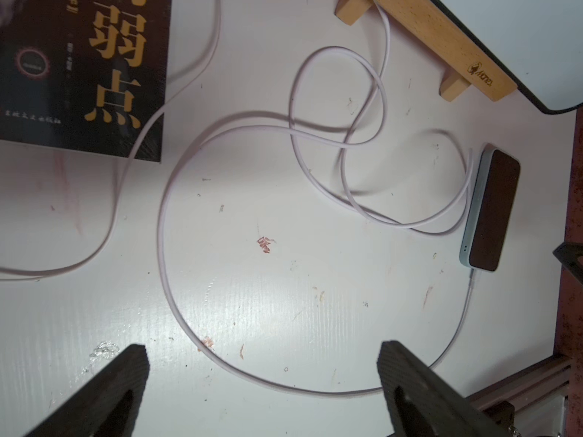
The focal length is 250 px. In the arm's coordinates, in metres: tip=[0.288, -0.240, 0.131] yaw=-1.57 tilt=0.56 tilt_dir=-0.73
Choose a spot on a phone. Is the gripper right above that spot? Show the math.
Phone: pixel (492, 211)
Going straight down, the gripper lands at: (208, 269)
Error right in the picture ≈ 0.371 m
Error up in the picture ≈ 0.036 m
Picture right, in the arm's axes = (cos(yaw), sin(yaw)) = (cos(-1.57), sin(-1.57)) = (0.001, -1.000)
Picture up, in the arm's axes = (-sin(yaw), cos(yaw)) = (1.000, 0.001)
Move = error right × picture right + error up × picture up = 0.371 × (0.001, -1.000) + 0.036 × (1.000, 0.001) = (0.036, -0.371) m
Goal = tip + move = (0.288, -0.240) + (0.036, -0.371) = (0.324, -0.611) m
Distance to move = √(0.036² + (-0.371)²) = 0.373 m
Lined up (within 0.02 m)? 0.373 ≥ 0.02, so no
